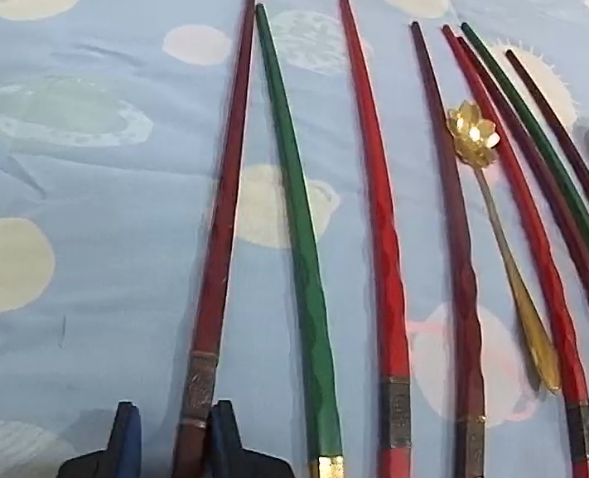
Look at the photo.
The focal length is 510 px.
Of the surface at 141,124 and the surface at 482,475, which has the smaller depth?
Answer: The surface at 482,475 is closest.
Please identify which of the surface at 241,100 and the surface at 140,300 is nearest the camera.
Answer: The surface at 140,300 is closer to the camera.
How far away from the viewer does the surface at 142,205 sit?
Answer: I'd estimate 15.4cm.
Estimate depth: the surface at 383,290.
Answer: 15.5cm or so.
